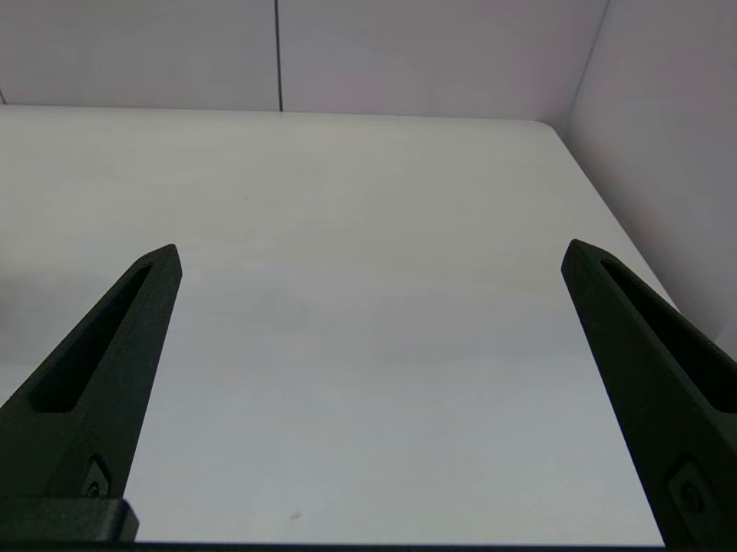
**Question:** Camera distance of the spot at pixel x=454, y=320?
A: 3.9 inches
B: 7.5 inches
C: 14.3 inches
**Answer:** C

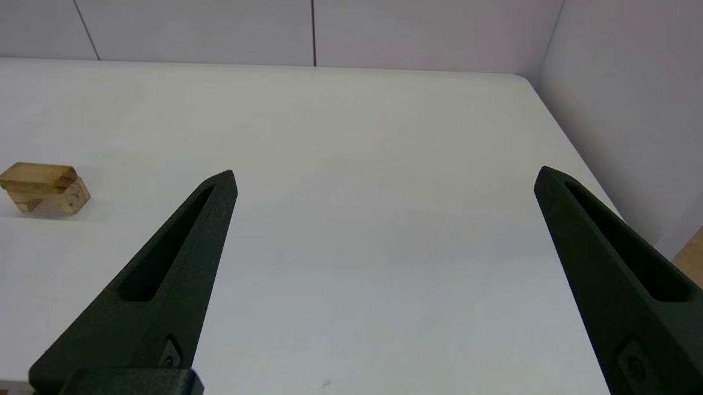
**Question:** Camera distance of the spot at pixel x=382, y=213?
A: 3.5 inches
B: 7.2 inches
C: 14.7 inches
**Answer:** C

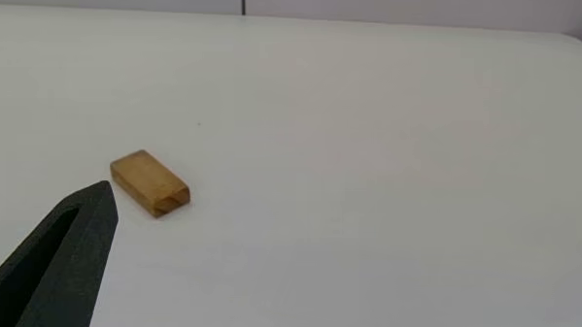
**Question:** Camera distance of the spot at pixel x=201, y=5?
A: 38.2 inches
B: 26.8 inches
**Answer:** B

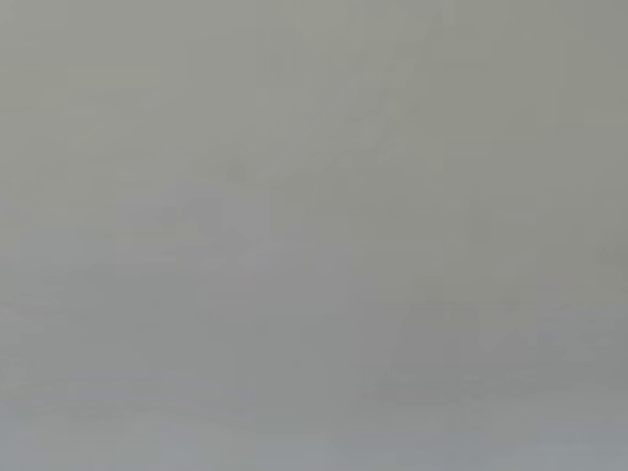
**Question:** Camera distance of the spot at pixel x=477, y=15?
A: 22.6 inches
B: 41.7 inches
**Answer:** A

